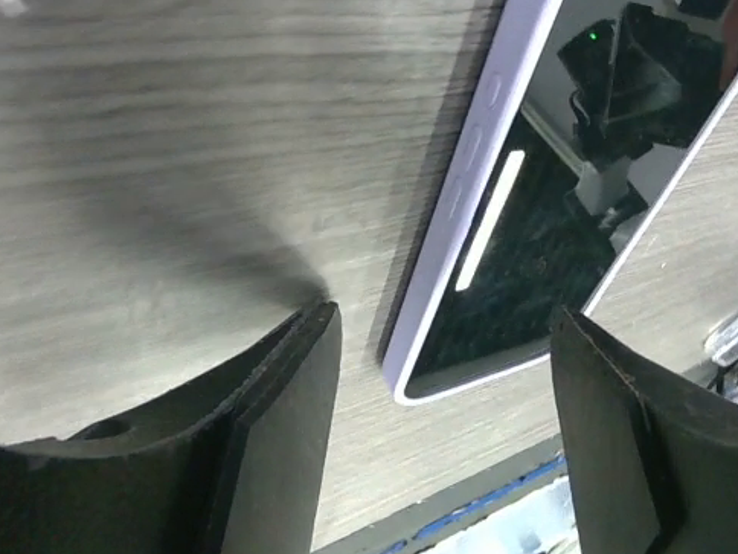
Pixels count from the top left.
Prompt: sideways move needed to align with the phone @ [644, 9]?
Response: Right: 4.0 cm

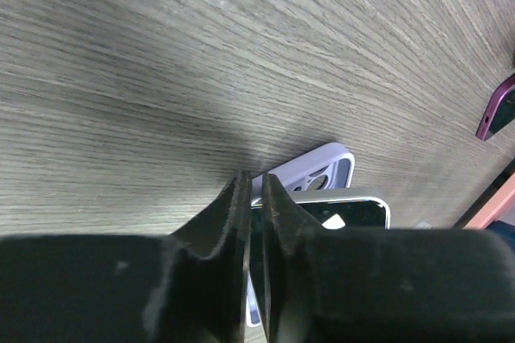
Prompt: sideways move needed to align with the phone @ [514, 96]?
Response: Right: 22.6 cm

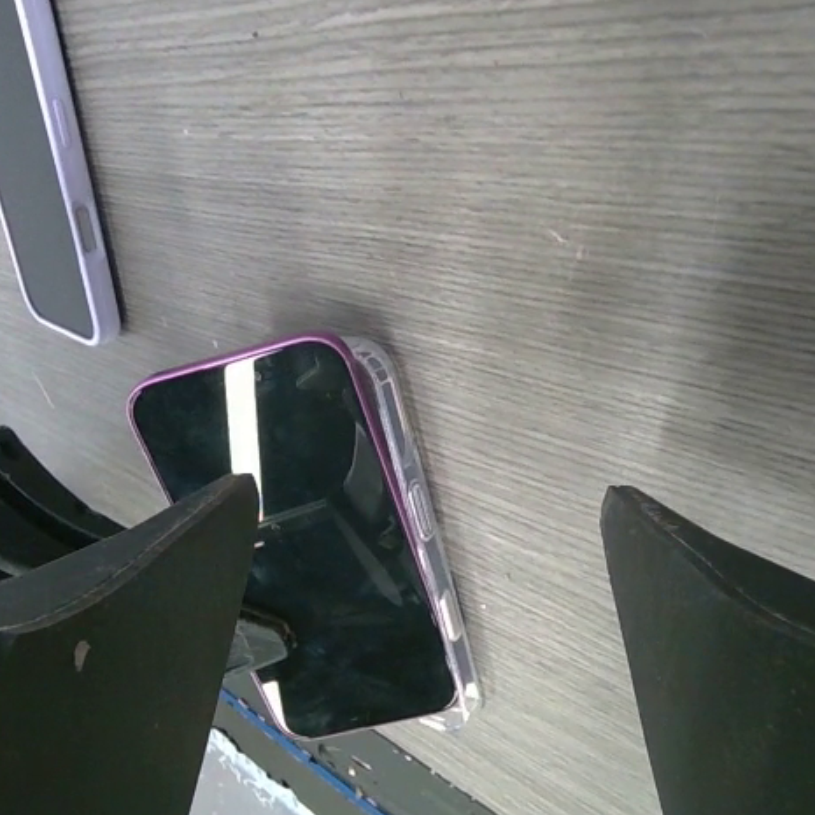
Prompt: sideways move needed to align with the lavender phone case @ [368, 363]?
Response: Left: 1.8 cm

